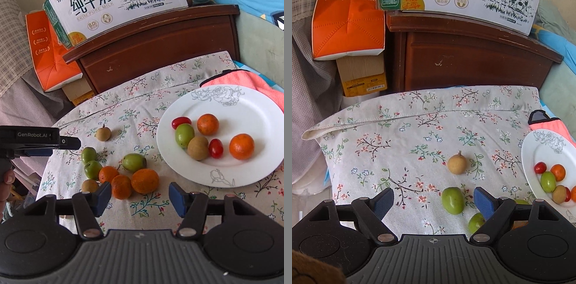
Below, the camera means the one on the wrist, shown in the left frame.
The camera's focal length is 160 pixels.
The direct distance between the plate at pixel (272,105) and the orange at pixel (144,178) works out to 22.4 centimeters.
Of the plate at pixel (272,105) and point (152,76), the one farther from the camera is point (152,76).
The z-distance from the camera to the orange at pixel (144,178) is 18.3 centimeters.
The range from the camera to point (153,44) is 35.5 centimeters.
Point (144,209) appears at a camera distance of 18.2 centimeters.
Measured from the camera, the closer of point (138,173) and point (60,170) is point (138,173).
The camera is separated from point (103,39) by 32.3 centimeters.
